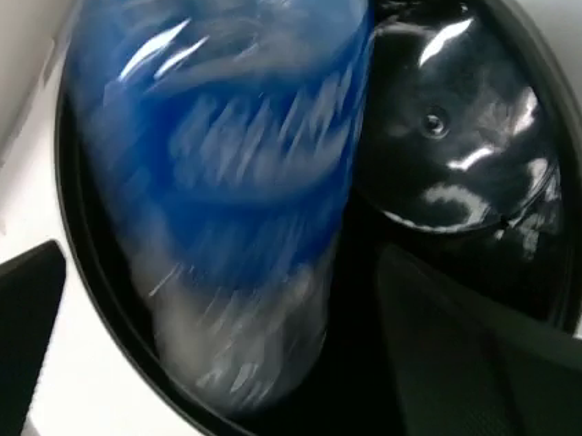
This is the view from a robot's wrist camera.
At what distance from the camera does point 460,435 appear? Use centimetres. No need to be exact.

Somewhere near 10 centimetres.

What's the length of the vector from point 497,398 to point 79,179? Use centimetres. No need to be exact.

That's roughly 24 centimetres.

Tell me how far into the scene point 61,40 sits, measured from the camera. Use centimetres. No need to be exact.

Maybe 63 centimetres.

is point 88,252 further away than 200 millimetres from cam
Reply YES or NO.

YES

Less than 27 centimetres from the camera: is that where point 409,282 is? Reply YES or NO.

YES

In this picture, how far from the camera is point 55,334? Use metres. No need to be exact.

The camera is 0.81 metres from point 55,334.

